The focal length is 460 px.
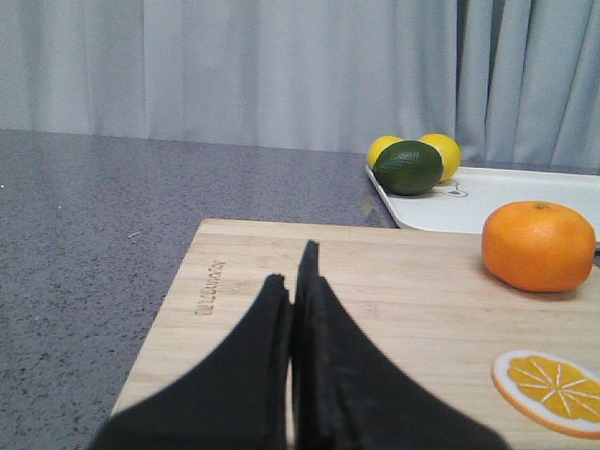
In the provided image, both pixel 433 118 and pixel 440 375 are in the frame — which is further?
pixel 433 118

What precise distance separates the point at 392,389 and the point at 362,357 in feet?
0.035

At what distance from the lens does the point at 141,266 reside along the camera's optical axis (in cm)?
35.3

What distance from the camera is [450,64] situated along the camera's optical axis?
73.3cm

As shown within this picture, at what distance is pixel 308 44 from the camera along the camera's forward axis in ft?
2.393

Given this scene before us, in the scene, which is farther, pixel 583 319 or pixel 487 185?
pixel 487 185

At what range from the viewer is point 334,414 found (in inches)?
2.63

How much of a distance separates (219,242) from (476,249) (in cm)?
21.5

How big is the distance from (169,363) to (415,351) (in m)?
0.130

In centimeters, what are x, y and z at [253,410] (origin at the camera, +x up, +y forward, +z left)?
(-2.7, 6.2, 0.6)

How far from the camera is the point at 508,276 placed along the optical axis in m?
0.322

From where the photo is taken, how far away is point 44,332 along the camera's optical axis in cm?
27.0

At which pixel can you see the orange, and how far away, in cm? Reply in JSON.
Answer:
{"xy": [538, 247], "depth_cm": 30.5}

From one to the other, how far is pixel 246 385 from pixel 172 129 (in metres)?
0.745

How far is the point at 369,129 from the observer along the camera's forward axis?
0.785 meters

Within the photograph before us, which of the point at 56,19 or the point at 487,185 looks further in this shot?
the point at 56,19

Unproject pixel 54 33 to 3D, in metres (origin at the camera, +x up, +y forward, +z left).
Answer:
(0.260, 0.705, 0.374)

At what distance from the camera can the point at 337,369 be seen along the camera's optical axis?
7.5cm
